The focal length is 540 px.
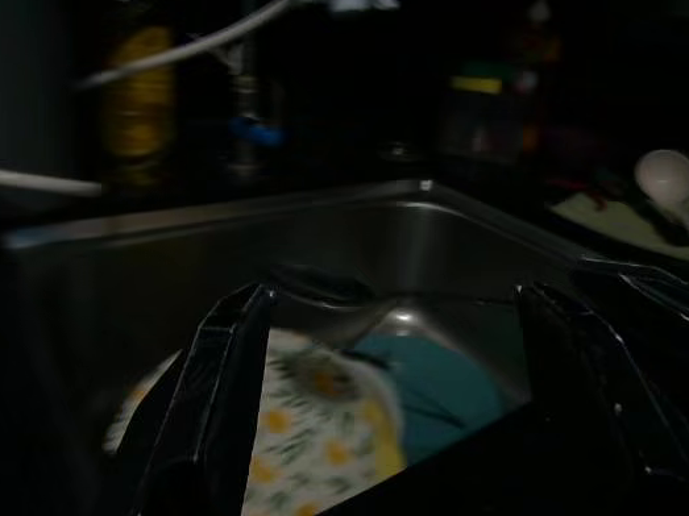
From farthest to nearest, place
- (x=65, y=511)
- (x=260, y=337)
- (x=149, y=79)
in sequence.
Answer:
(x=149, y=79)
(x=65, y=511)
(x=260, y=337)

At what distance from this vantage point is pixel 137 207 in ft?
1.775

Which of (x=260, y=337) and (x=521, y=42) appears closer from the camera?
(x=260, y=337)

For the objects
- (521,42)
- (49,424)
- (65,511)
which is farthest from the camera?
(521,42)

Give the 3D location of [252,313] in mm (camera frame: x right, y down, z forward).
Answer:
(-16, 10, 96)

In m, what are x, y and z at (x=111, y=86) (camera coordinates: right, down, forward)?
(-0.230, -0.170, 0.529)

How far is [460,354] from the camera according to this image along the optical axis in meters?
0.681

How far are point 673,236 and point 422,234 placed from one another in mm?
289

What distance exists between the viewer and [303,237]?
2.076 ft

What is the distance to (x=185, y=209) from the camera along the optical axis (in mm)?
568

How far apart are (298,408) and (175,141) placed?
36.7cm

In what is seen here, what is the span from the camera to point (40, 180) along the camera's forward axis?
0.432 m

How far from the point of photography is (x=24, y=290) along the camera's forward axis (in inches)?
14.92

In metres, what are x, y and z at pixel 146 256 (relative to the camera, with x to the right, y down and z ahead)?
(-0.193, -0.003, 0.532)

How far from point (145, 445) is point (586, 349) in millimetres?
65

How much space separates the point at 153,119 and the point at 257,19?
6.73 inches

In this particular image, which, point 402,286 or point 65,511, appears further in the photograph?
point 402,286

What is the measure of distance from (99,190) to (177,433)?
458 mm

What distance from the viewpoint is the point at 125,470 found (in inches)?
2.66

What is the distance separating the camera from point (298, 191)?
2.099 ft

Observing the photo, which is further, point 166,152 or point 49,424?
point 166,152

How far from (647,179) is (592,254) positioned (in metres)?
0.182

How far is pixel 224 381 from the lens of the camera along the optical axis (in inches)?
3.08
